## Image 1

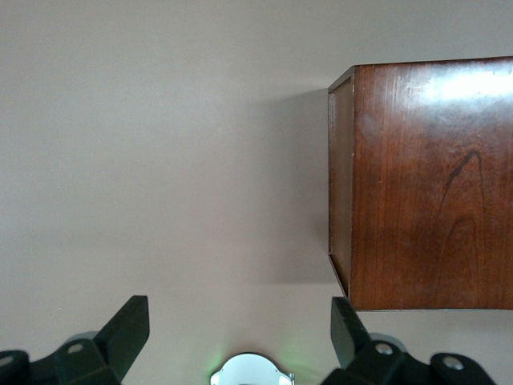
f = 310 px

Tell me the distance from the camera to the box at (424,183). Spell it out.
sixteen inches
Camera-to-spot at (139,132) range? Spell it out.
twenty-five inches
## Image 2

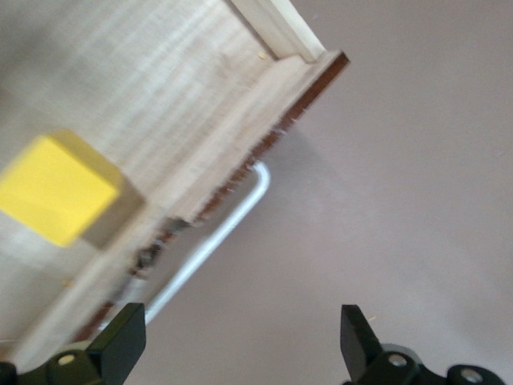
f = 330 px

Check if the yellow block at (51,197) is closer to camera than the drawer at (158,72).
yes
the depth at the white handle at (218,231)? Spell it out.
ten inches
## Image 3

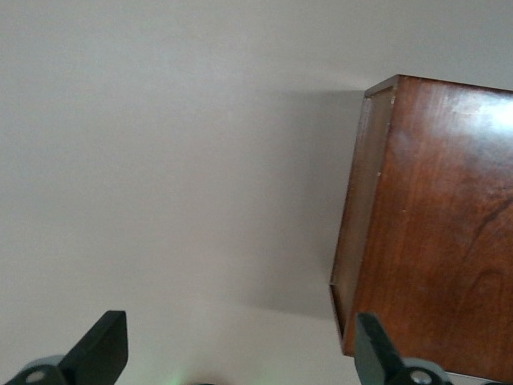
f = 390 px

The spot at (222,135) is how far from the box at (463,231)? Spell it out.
sixteen inches
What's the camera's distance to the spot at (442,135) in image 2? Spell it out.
seventeen inches
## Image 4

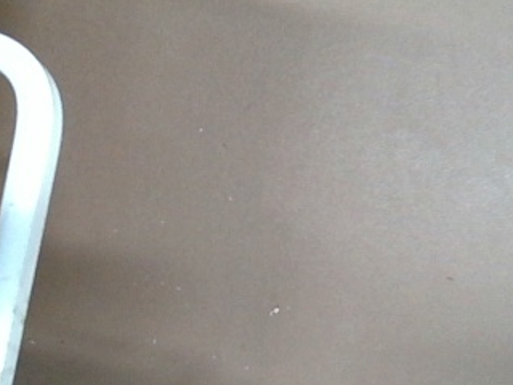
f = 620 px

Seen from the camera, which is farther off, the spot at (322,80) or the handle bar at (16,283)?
the spot at (322,80)
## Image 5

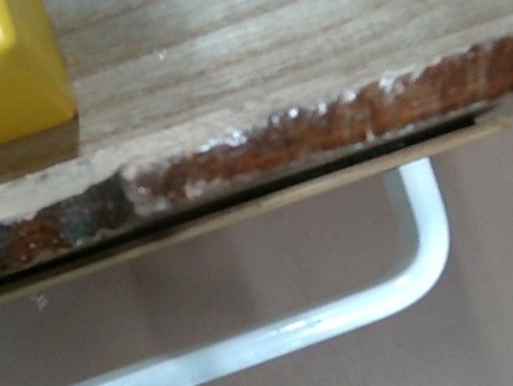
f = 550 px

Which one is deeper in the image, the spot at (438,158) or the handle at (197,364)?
the spot at (438,158)
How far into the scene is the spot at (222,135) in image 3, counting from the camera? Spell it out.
twenty-six inches
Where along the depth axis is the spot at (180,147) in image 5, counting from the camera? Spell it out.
three inches
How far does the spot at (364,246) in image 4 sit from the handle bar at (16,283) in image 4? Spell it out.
seven inches
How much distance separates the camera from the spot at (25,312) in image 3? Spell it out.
thirty inches
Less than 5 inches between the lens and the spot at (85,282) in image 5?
no
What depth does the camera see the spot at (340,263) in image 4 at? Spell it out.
eleven inches
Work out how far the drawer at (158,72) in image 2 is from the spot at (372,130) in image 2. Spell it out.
eleven inches
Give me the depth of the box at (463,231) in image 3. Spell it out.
eighteen inches
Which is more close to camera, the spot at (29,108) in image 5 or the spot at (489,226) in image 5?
the spot at (29,108) in image 5
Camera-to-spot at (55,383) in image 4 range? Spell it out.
eleven inches
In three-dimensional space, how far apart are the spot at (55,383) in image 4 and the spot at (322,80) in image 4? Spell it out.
seven inches
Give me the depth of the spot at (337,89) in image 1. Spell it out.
twenty-one inches
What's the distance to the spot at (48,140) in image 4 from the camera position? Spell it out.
five inches
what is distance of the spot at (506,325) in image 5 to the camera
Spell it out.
eleven inches
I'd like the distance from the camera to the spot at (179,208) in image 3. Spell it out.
twenty-eight inches
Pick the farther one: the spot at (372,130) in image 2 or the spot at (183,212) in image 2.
the spot at (372,130) in image 2
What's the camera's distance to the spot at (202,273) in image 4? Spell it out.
eleven inches
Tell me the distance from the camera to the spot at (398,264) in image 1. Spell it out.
seventeen inches
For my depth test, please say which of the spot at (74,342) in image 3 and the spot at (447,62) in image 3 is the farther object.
the spot at (74,342) in image 3
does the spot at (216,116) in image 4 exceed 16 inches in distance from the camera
no
